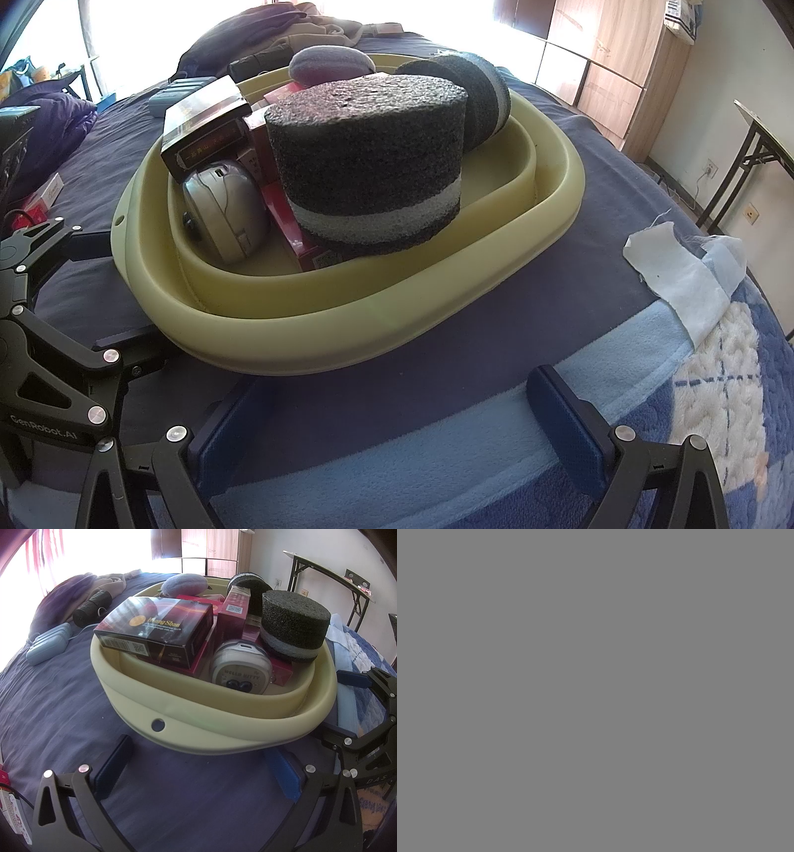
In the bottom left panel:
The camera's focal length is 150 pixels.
viewer distance to the maroon carton at x=233, y=616	105 mm
the black roll at x=92, y=608 observed depth	211 mm
Distance (the black roll at x=92, y=608, the maroon carton at x=233, y=616)	270 mm
